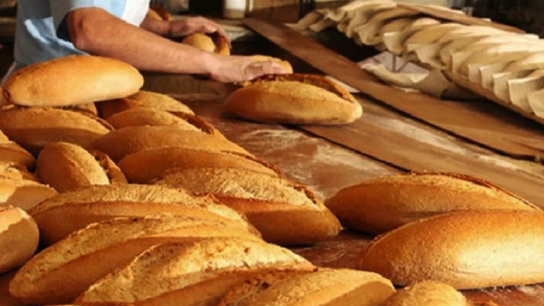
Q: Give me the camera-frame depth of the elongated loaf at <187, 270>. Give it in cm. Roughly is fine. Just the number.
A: 157
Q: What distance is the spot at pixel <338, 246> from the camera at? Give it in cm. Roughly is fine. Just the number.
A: 188
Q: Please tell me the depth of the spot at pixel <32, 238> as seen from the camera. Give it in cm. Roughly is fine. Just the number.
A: 171
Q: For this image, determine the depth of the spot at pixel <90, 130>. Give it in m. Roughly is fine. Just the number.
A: 2.20
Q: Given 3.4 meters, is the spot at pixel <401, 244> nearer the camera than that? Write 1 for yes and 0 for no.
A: 1
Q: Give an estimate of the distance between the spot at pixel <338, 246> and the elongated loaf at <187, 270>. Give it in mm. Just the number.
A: 371
